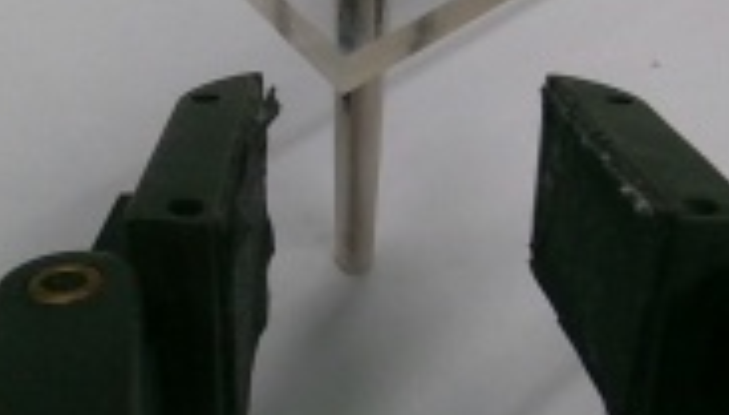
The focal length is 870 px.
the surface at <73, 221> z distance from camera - 13.2 cm
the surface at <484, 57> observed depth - 15.6 cm
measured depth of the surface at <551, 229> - 10.0 cm
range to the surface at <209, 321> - 7.5 cm
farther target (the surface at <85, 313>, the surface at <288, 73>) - the surface at <288, 73>
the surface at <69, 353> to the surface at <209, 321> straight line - 1.5 cm
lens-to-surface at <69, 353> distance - 6.3 cm
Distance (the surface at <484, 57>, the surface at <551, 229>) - 6.4 cm
